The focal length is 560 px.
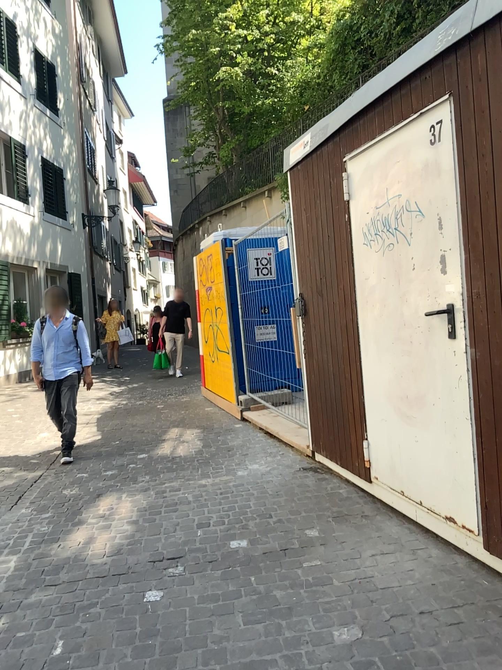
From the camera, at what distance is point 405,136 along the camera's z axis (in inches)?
110

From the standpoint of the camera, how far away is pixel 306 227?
13.5 ft

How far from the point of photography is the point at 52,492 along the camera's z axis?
437 cm

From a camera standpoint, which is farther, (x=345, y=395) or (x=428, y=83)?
(x=345, y=395)

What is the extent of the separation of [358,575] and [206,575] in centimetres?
74

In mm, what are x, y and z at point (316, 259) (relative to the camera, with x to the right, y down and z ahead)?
(449, -516, 3916)

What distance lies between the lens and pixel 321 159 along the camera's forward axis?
3.78 meters

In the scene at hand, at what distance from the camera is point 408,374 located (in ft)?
9.84

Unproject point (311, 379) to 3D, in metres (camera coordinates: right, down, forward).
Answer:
(0.43, 0.33, 4.05)

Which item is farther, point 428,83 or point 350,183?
point 350,183

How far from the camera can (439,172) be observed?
8.39ft

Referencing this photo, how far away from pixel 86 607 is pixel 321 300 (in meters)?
2.32

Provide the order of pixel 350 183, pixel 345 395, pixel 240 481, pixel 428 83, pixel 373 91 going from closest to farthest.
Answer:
pixel 428 83 → pixel 373 91 → pixel 350 183 → pixel 345 395 → pixel 240 481

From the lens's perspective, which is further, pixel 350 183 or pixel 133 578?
pixel 350 183

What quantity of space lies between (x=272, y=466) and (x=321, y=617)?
7.20ft

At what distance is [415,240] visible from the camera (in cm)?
280

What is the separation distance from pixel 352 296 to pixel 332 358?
1.63 feet

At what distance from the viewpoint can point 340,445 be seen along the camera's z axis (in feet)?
12.9

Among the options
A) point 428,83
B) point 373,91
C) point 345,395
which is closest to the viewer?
point 428,83

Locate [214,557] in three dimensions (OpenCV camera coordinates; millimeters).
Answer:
(-200, 1189, 2975)

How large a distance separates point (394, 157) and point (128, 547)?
2601mm

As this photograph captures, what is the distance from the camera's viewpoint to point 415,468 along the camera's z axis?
9.94ft

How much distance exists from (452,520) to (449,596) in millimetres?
431
